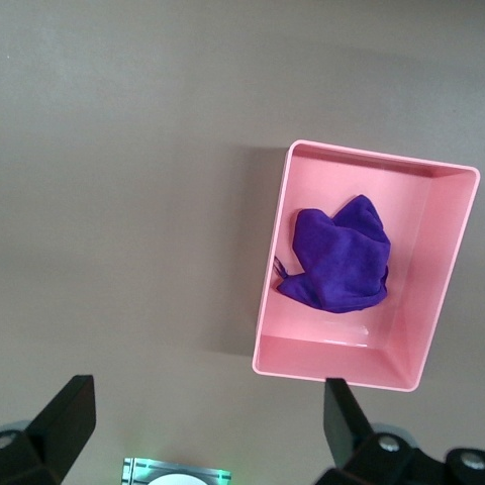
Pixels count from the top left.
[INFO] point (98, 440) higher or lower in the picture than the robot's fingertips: Lower
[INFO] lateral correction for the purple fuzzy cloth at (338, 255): Right by 156 mm
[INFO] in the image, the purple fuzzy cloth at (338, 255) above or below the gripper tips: Above
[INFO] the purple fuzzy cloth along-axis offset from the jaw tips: 396 mm
